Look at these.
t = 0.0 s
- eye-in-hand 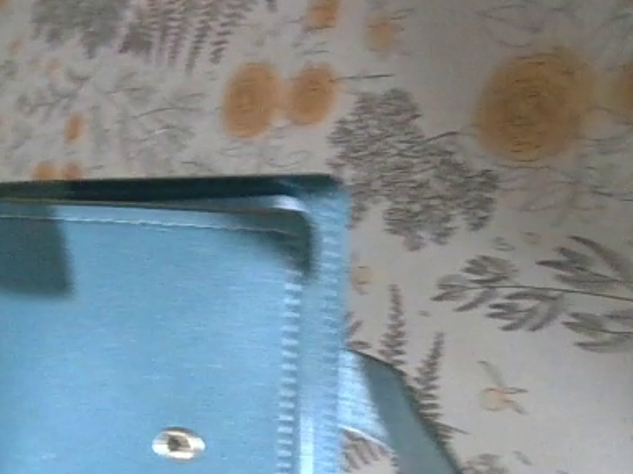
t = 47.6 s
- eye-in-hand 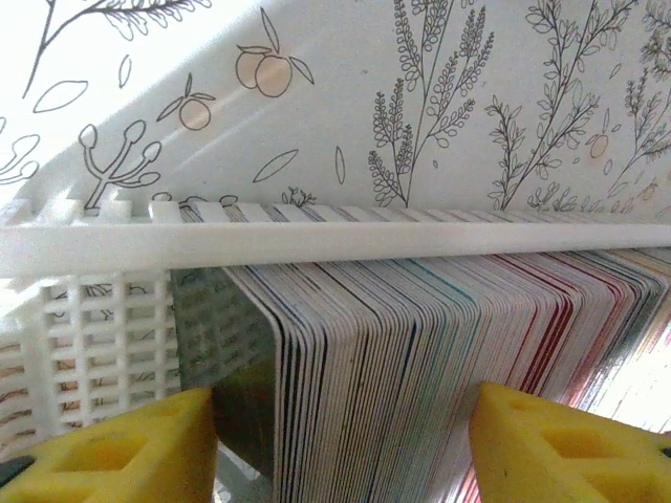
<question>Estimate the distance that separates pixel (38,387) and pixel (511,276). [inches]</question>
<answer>It's about 5 inches.</answer>
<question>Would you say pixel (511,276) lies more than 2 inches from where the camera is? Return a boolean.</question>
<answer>true</answer>
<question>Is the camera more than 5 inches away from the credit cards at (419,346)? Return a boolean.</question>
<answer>false</answer>
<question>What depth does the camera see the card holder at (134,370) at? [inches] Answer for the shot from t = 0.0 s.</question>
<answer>I'd estimate 5 inches.</answer>
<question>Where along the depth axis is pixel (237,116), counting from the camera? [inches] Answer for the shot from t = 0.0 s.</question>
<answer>Depth: 13 inches.</answer>
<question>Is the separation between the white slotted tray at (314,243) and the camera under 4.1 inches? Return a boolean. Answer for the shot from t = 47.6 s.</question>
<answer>true</answer>
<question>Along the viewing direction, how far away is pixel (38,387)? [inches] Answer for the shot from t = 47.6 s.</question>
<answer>Approximately 4 inches.</answer>
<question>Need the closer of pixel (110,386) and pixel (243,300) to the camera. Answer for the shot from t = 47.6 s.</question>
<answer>Pixel (243,300), by the look of it.</answer>
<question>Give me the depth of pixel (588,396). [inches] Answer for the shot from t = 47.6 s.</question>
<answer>Close to 5 inches.</answer>
